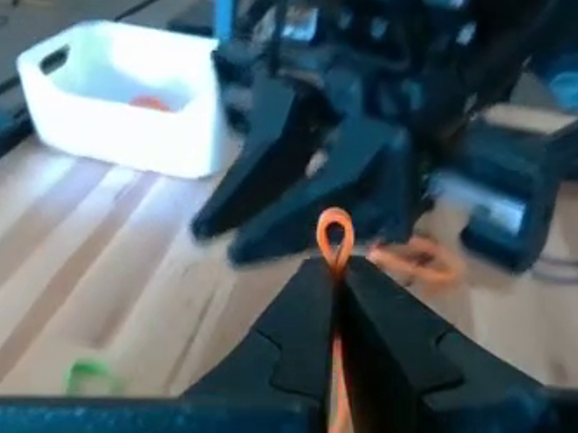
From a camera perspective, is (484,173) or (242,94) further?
(242,94)

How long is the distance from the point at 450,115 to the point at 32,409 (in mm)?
230

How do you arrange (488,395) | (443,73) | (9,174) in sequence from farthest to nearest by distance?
(9,174) > (443,73) > (488,395)

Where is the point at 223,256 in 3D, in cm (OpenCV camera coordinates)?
(-4.8, 2.9, 41.7)

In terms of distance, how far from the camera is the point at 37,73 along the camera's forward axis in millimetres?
482

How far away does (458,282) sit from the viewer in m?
0.421

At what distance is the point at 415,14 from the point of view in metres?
0.215

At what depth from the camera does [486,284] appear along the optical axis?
42.3 cm

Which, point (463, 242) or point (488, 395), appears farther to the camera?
point (463, 242)

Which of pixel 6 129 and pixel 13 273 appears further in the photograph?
pixel 6 129

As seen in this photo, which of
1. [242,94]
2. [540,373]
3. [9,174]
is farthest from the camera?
[9,174]

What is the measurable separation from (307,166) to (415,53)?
7.1 cm

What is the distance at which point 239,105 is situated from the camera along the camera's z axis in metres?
0.303

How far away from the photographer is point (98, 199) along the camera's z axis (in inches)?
18.12

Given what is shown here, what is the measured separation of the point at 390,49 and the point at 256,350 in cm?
18.9

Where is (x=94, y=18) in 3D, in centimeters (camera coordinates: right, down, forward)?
(-120.2, -122.9, 341.0)

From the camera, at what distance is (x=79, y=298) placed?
1.206 ft

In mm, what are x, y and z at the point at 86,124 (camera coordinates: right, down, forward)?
(-178, -81, 488)

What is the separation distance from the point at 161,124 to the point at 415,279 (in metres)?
0.242

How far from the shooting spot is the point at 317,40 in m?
0.253

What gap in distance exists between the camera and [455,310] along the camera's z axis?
39.8 centimetres

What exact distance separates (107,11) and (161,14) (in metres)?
0.344

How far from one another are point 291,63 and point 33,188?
0.297 meters
